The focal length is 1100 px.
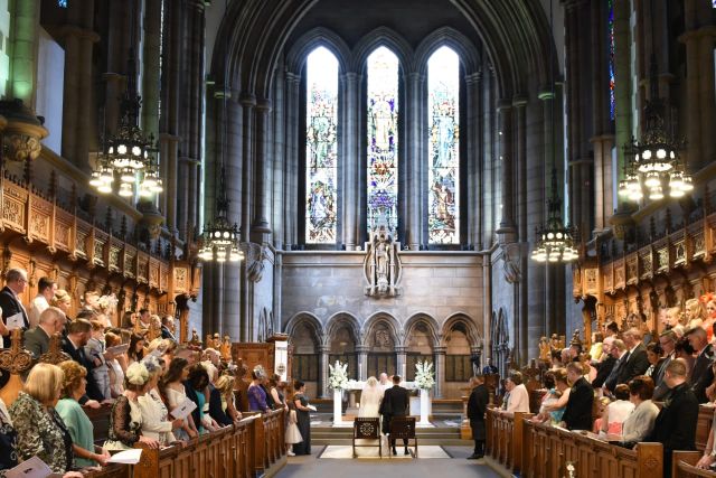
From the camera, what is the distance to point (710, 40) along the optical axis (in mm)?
18672

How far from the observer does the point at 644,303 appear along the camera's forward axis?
20.6 meters

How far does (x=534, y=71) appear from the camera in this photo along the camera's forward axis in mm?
32688

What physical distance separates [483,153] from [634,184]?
20.9 metres

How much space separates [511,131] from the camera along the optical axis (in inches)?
1362

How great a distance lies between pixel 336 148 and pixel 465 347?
27.6ft

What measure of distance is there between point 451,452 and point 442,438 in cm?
300

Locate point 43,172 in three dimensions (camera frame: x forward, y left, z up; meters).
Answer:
(16.70, 4.76, 1.00)

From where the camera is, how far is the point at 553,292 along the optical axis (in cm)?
2986

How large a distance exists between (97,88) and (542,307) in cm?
1427

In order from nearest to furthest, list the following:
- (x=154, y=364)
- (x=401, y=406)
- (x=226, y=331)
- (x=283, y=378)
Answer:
(x=154, y=364) → (x=401, y=406) → (x=283, y=378) → (x=226, y=331)

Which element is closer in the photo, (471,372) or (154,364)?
(154,364)

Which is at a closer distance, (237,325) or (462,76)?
(237,325)

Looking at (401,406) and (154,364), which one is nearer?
(154,364)

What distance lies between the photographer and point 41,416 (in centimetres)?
657

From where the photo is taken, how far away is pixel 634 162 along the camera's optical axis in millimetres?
16703

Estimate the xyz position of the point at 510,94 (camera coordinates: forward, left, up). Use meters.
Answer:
(34.41, -4.76, 4.50)

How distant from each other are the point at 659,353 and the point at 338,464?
7.76m

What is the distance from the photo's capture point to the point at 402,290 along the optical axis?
37.5 m

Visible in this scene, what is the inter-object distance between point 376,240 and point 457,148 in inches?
192

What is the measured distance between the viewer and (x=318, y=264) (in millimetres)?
37531

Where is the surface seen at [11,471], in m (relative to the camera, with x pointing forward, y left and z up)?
(5.80, 1.82, -1.22)

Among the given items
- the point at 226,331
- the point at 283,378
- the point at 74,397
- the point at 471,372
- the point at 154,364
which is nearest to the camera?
the point at 74,397
